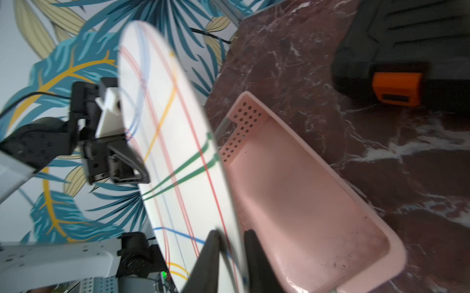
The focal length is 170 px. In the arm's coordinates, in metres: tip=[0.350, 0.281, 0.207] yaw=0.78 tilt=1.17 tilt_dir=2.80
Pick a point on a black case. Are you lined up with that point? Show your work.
Black case: at (405, 36)
Spot straight below the gripper: (339, 242)
Error right in the picture ≈ 0.130 m
Error up in the picture ≈ 0.164 m
Picture right, in the arm's axes = (cos(yaw), sin(yaw)) = (cos(0.78), sin(0.78)) = (0.711, 0.703)
Picture up, in the arm's axes = (-sin(yaw), cos(yaw)) = (-0.703, 0.711)
Move = error right · picture right + error up · picture up = 0.130 · (0.711, 0.703) + 0.164 · (-0.703, 0.711) = (-0.023, 0.208) m
New position = tip + move = (0.350, 0.281) + (-0.023, 0.208) = (0.327, 0.489) m
Distance to move = √((-0.023)² + 0.208²) = 0.209 m
Lined up (within 0.02 m)? 0.209 ≥ 0.02, so no
